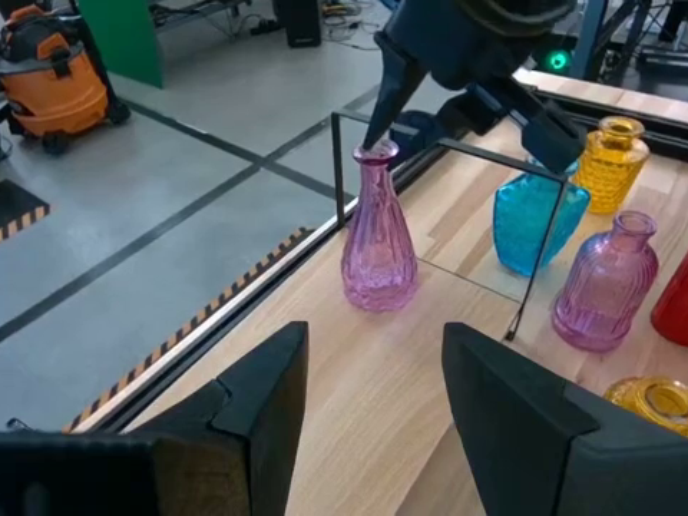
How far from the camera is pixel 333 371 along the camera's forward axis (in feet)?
1.218

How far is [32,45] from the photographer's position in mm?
2270

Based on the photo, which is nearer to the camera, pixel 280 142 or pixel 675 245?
pixel 675 245

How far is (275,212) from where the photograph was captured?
78.73 inches

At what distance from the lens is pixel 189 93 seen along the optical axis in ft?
9.662

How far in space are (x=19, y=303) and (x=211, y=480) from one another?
6.631ft

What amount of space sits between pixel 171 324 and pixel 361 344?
1.346 m

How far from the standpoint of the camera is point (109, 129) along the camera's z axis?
264.1 cm

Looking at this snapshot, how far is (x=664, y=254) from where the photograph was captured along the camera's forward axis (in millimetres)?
507

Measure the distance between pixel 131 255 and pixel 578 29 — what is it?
2.058 metres

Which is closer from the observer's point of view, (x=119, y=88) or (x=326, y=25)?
(x=119, y=88)

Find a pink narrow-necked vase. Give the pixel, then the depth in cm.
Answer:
(377,235), 38.3 cm

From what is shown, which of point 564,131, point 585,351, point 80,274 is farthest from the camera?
point 80,274

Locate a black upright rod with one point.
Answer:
[337,158]

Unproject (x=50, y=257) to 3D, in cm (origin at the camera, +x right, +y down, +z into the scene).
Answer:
(-118.9, -0.3, 185.7)

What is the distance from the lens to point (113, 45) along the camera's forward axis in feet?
9.918

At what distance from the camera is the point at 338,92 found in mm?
2841

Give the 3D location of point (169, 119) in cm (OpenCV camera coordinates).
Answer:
(-101.7, -80.6, 269.4)

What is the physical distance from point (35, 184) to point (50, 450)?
8.919 feet
